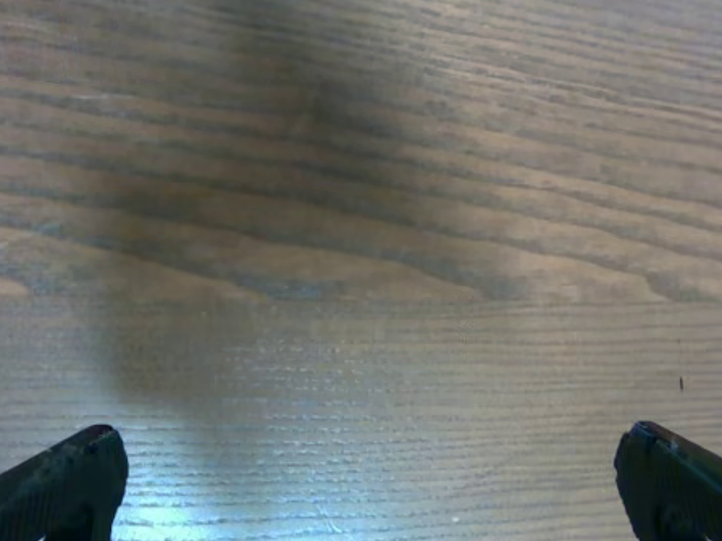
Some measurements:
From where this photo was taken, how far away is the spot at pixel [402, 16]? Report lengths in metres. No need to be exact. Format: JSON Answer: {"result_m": 0.21}
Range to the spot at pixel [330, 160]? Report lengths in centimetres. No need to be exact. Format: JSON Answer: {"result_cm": 20}
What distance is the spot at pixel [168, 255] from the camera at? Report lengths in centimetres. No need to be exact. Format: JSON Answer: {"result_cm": 18}
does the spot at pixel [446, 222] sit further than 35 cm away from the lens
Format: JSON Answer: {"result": false}
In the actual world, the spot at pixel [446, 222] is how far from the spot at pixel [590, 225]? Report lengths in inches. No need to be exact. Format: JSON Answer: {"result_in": 3}
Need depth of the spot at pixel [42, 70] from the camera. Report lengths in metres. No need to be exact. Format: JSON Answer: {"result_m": 0.18}
